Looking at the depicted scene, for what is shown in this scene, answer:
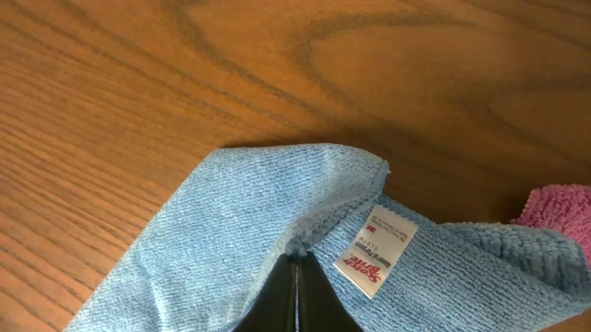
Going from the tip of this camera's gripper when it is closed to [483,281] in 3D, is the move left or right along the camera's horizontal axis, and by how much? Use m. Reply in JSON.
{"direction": "right", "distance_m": 0.074}

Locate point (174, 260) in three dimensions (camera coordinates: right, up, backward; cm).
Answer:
(-6.9, -5.6, -17.4)

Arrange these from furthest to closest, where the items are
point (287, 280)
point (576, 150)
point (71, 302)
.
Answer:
point (71, 302) → point (576, 150) → point (287, 280)

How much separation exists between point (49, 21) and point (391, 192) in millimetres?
263

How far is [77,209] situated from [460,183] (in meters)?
0.244

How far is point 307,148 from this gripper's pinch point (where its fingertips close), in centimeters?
8.2

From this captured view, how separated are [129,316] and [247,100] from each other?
14.7cm

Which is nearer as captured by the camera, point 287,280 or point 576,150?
point 287,280

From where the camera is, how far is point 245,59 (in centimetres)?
19.1

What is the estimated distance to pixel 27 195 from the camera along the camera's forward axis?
20.7 centimetres

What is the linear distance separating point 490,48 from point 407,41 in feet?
0.153

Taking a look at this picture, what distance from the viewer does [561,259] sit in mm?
120

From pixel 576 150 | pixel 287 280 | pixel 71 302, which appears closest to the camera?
pixel 287 280

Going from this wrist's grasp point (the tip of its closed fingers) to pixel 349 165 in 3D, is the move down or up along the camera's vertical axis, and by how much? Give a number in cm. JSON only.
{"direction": "up", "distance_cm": 3.4}

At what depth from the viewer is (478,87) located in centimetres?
17.1

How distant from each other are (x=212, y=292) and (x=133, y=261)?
51 mm

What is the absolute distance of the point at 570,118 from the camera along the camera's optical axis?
0.164 m

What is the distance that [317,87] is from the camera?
184 millimetres

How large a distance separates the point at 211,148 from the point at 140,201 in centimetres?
5.9

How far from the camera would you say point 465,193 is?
0.169 metres

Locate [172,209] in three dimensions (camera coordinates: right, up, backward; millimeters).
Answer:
(-70, -26, -174)

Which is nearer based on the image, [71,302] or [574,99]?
[574,99]

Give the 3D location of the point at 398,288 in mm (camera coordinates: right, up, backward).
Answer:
(43, -50, -121)

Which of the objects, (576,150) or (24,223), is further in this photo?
(24,223)

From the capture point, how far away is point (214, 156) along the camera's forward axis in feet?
0.575

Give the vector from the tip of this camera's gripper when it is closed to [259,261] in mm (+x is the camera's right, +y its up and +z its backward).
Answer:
(-18, -20, -74)

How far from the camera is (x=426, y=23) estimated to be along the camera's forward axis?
0.580 feet
